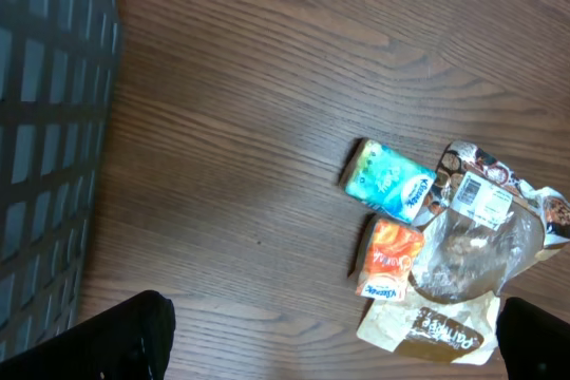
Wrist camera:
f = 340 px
I need to move sideways to line up with the white barcode label at pixel x=482, y=201, and the move is 142 mm right.
